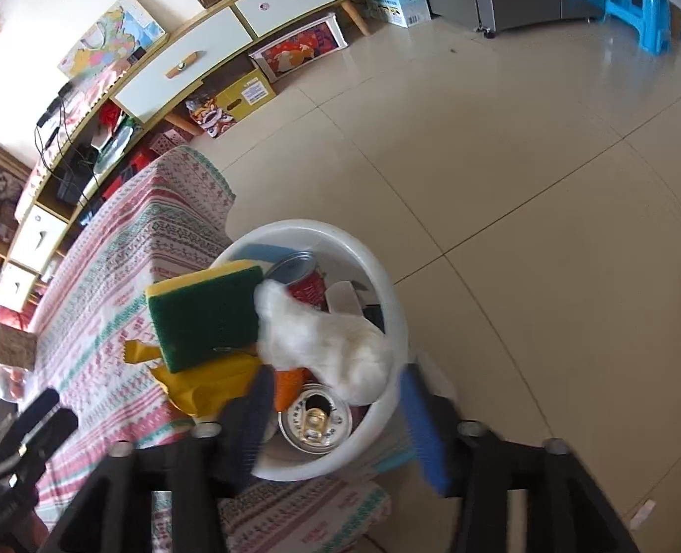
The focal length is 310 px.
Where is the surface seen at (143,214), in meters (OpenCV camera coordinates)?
(-0.248, -0.082, 0.321)

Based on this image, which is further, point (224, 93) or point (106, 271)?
point (224, 93)

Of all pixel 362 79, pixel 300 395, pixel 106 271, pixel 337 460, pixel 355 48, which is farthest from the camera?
pixel 355 48

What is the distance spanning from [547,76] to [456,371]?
0.822 meters

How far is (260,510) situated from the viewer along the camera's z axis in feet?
0.689

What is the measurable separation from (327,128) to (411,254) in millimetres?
431

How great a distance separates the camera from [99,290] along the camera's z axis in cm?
29.5

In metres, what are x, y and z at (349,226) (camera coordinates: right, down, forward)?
(0.018, -0.097, 0.581)

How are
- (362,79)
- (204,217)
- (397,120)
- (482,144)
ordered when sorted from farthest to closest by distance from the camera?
(362,79) → (397,120) → (482,144) → (204,217)

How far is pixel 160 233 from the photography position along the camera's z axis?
30.2cm

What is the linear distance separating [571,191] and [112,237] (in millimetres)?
768

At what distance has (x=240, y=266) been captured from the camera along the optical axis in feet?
0.675

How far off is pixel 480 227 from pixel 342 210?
26.7cm

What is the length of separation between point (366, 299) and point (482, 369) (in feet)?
0.944

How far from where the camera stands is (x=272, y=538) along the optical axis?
0.184 metres

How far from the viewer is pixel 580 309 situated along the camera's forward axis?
0.376 metres

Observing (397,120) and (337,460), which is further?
(397,120)

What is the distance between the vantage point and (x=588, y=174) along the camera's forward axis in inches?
17.29

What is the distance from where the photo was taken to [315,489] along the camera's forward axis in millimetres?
277

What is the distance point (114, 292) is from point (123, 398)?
0.417ft

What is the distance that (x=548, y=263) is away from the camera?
1.385 ft

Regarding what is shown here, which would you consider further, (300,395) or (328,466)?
(300,395)

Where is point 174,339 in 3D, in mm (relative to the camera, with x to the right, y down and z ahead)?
(-111, 41, 178)
